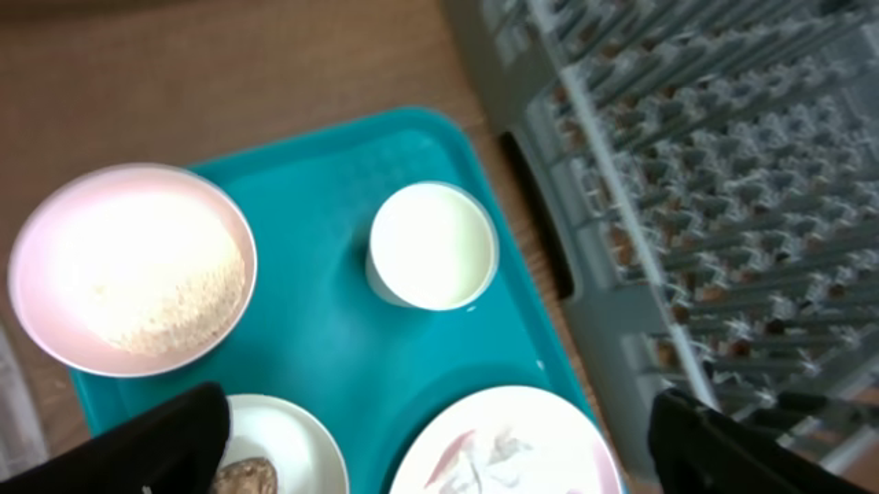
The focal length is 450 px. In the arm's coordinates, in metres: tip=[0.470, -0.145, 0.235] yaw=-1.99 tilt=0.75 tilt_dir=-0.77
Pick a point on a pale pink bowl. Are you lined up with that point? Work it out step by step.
Pale pink bowl: at (47, 314)
Going straight down, the gripper lands at: (337, 371)
Gap right in the picture ≈ -0.159 m
Gap up in the picture ≈ 0.031 m
Picture right, in the arm's axes = (cos(yaw), sin(yaw)) = (cos(-1.99), sin(-1.99)) = (-0.407, -0.913)
Picture up, in the arm's axes = (-sin(yaw), cos(yaw)) = (0.913, -0.407)
Move = gap right × picture right + gap up × picture up = -0.159 × (-0.407, -0.913) + 0.031 × (0.913, -0.407) = (0.093, 0.133) m
Target = tip + move = (0.470, -0.145) + (0.093, 0.133) = (0.563, -0.012) m
Distance to move = √(0.093² + 0.133²) = 0.162 m
Lined up (within 0.02 m)? 0.162 ≥ 0.02, so no
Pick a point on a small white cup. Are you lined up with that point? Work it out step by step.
Small white cup: at (434, 253)
Going straight down, the gripper lands at: (337, 371)
Gap right in the picture ≈ 0.048 m
Gap up in the picture ≈ 0.074 m
Picture right, in the arm's axes = (cos(yaw), sin(yaw)) = (cos(-1.99), sin(-1.99)) = (-0.407, -0.913)
Picture up, in the arm's axes = (-sin(yaw), cos(yaw)) = (0.913, -0.407)
Move = gap right × picture right + gap up × picture up = 0.048 × (-0.407, -0.913) + 0.074 × (0.913, -0.407) = (0.048, -0.074) m
Target = tip + move = (0.470, -0.145) + (0.048, -0.074) = (0.518, -0.219) m
Distance to move = √(0.048² + (-0.074)²) = 0.088 m
Lined up (within 0.02 m)? 0.088 ≥ 0.02, so no
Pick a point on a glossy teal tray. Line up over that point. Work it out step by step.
Glossy teal tray: at (371, 361)
Going straight down, the gripper lands at: (337, 371)
Gap right in the picture ≈ 0.023 m
Gap up in the picture ≈ 0.007 m
Picture right, in the arm's axes = (cos(yaw), sin(yaw)) = (cos(-1.99), sin(-1.99)) = (-0.407, -0.913)
Picture up, in the arm's axes = (-sin(yaw), cos(yaw)) = (0.913, -0.407)
Move = gap right × picture right + gap up × picture up = 0.023 × (-0.407, -0.913) + 0.007 × (0.913, -0.407) = (-0.003, -0.024) m
Target = tip + move = (0.470, -0.145) + (-0.003, -0.024) = (0.467, -0.169) m
Distance to move = √((-0.003)² + (-0.024)²) = 0.024 m
Lined up to begin with (within 0.02 m)? 0.024 ≥ 0.02, so no
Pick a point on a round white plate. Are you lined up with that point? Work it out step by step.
Round white plate: at (511, 441)
Going straight down, the gripper lands at: (337, 371)
Gap right in the picture ≈ 0.119 m
Gap up in the picture ≈ -0.046 m
Picture right, in the arm's axes = (cos(yaw), sin(yaw)) = (cos(-1.99), sin(-1.99)) = (-0.407, -0.913)
Picture up, in the arm's axes = (-sin(yaw), cos(yaw)) = (0.913, -0.407)
Move = gap right × picture right + gap up × picture up = 0.119 × (-0.407, -0.913) + (-0.046) × (0.913, -0.407) = (-0.090, -0.090) m
Target = tip + move = (0.470, -0.145) + (-0.090, -0.090) = (0.380, -0.235) m
Distance to move = √((-0.090)² + (-0.090)²) = 0.127 m
Lined up (within 0.02 m)? 0.127 ≥ 0.02, so no
